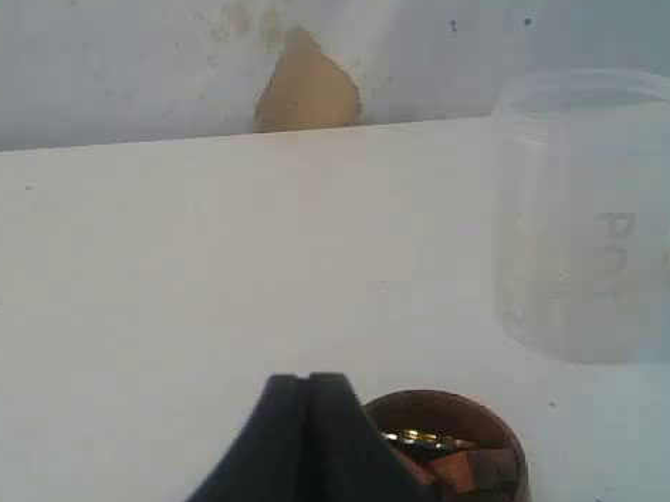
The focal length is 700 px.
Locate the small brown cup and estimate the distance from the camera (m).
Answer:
(464,472), 0.234 m

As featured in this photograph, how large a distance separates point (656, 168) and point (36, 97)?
60.4 centimetres

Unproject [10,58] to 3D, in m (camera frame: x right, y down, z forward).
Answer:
(-0.329, -0.195, 0.690)

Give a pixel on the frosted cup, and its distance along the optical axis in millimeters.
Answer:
(592, 214), 355 millimeters

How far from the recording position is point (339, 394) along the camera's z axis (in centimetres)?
10.7

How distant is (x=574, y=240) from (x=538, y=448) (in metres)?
0.105

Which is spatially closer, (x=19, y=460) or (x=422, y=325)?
(x=19, y=460)

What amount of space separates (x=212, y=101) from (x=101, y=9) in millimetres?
138

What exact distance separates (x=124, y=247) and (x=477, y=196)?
0.933 ft

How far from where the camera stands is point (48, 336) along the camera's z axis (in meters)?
0.435

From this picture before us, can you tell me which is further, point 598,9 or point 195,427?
point 598,9

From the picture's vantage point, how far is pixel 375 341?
0.420 m

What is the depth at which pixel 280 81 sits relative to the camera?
70.7cm

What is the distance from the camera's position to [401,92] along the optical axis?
28.19 inches

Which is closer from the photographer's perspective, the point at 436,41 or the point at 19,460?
the point at 19,460

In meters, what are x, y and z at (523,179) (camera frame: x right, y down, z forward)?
(0.097, -0.037, 0.368)

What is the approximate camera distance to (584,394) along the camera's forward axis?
1.243 feet

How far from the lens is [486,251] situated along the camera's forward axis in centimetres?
50.1

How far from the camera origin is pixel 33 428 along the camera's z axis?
368 millimetres
